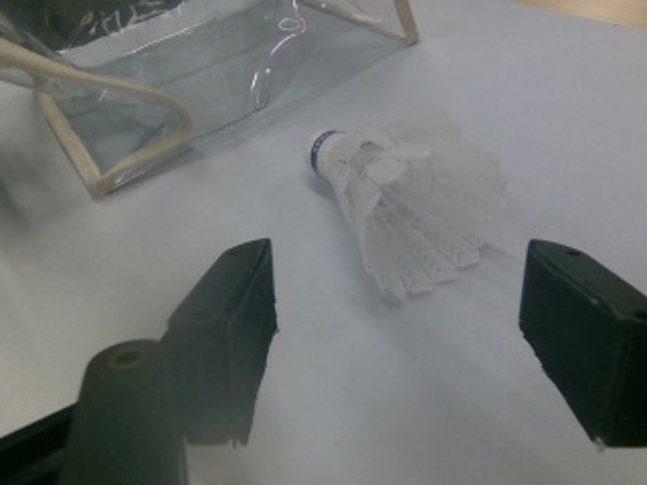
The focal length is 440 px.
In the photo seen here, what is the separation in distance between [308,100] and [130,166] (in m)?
0.12

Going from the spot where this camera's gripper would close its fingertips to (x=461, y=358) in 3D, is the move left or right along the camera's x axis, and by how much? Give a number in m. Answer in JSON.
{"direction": "right", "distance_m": 0.032}

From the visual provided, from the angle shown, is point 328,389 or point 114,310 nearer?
point 328,389

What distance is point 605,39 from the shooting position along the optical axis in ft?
0.90

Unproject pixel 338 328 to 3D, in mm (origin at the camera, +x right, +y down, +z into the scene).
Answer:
(6, 34, 174)

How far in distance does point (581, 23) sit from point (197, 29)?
325mm

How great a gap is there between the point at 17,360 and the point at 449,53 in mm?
305

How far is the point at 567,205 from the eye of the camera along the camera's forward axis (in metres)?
0.19

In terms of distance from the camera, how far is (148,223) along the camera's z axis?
0.794 ft

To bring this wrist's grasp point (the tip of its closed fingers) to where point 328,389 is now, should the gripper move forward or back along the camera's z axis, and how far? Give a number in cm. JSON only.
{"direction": "forward", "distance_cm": 4.7}

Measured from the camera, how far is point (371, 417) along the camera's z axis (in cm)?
14.8

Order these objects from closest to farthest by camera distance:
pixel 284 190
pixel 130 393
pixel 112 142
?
pixel 130 393
pixel 284 190
pixel 112 142

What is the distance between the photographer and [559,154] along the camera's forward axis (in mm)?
213

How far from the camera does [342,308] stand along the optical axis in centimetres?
18.0

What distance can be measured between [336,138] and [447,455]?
0.474 ft

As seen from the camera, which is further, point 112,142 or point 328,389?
point 112,142

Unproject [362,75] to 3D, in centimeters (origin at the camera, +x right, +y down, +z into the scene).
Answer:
(2.8, -11.6, 30.3)

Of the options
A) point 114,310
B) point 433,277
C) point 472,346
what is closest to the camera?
point 472,346

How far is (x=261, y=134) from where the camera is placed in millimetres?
278

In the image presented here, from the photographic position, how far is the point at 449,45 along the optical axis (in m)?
0.31

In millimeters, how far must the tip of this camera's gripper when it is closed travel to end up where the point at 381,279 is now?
58

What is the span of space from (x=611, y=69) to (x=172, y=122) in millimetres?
272

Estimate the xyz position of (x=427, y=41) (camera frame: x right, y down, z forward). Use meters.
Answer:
(0.078, -0.150, 0.320)

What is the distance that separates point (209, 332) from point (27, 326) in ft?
0.60

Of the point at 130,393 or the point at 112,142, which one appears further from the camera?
the point at 112,142

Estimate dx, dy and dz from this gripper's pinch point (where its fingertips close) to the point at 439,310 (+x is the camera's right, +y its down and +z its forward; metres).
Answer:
(0.028, 0.018, 0.058)

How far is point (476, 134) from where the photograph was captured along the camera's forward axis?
9.32 inches
